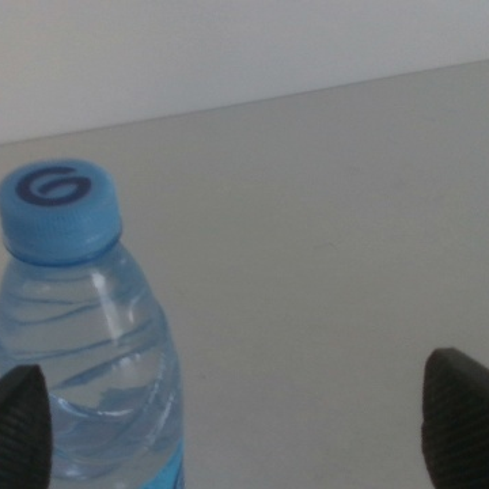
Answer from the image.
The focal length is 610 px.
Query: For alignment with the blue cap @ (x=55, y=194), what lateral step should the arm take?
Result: 46 mm left.
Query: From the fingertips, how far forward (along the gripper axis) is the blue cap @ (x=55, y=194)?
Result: Approximately 50 mm.
